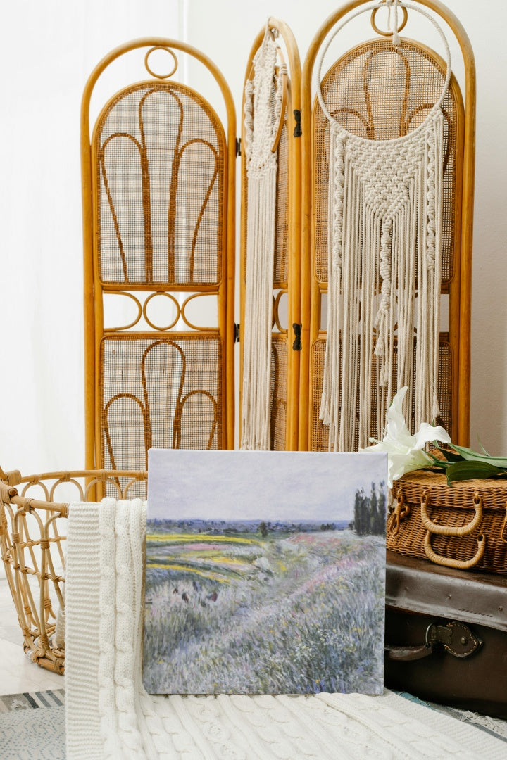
Would the bamboo frame @ <93, 262> go between two walls 0.58ft apart? Return a boolean.
Answer: False
Not the length, the width: how wide is the woven cane panel @ <384, 115>? A rough figure will do.
Answer: 1ft.
How big is the woven cane panel @ <384, 115> along its longest side? A rough figure will do.
Answer: 2ft.
narrower than 0.6ft, the folding screen panel @ <157, 263>? Return a boolean.
Answer: False
